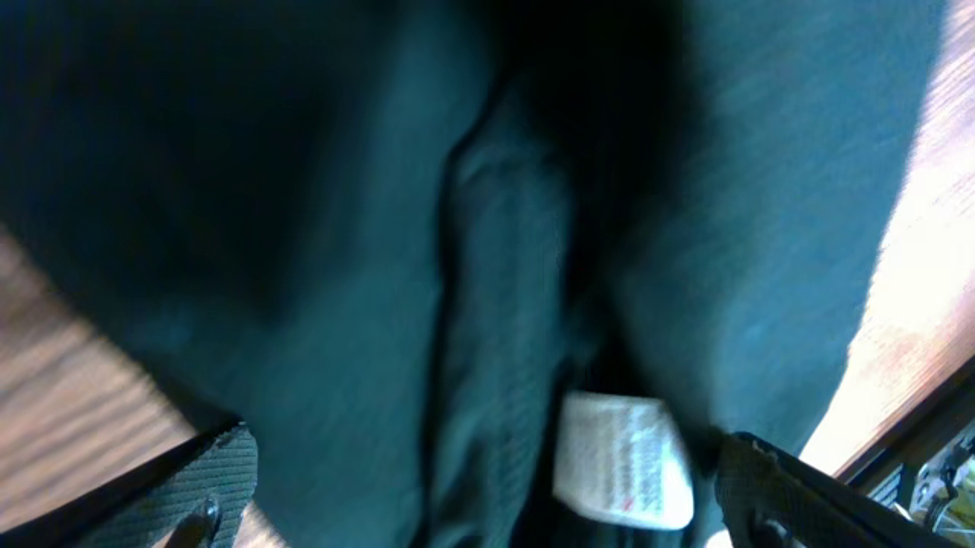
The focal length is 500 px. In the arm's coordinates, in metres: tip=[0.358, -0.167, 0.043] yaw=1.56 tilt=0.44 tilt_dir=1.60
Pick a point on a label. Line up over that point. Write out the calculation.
Label: pixel (625, 486)
Going straight down, the gripper lands at: (436, 373)
Error right in the picture ~ 0.030 m
Error up in the picture ~ -0.016 m
Picture right, in the arm's axes = (cos(yaw), sin(yaw)) = (cos(1.56), sin(1.56)) = (0.011, 1.000)
Picture up, in the arm's axes = (-sin(yaw), cos(yaw)) = (-1.000, 0.011)
Move = error right * picture right + error up * picture up = 0.030 * (0.011, 1.000) + (-0.016) * (-1.000, 0.011) = (0.016, 0.030) m
New position = tip + move = (0.358, -0.167) + (0.016, 0.030) = (0.374, -0.137) m
Length of the move = sqrt(0.016**2 + 0.030**2) = 0.034 m
Already lined up (within 0.02 m)? 0.034 >= 0.02, so no
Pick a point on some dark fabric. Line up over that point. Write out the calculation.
Dark fabric: pixel (290, 207)
Going straight down, the gripper lands at: (436, 373)
Error right in the picture ~ -0.025 m
Error up in the picture ~ 0.042 m
Picture right, in the arm's axes = (cos(yaw), sin(yaw)) = (cos(1.56), sin(1.56)) = (0.011, 1.000)
Picture up, in the arm's axes = (-sin(yaw), cos(yaw)) = (-1.000, 0.011)
Move = error right * picture right + error up * picture up = -0.025 * (0.011, 1.000) + 0.042 * (-1.000, 0.011) = (-0.042, -0.025) m
New position = tip + move = (0.358, -0.167) + (-0.042, -0.025) = (0.316, -0.192) m
Length of the move = sqrt((-0.042)**2 + (-0.025)**2) = 0.049 m
Already lined up (within 0.02 m)? 0.049 >= 0.02, so no
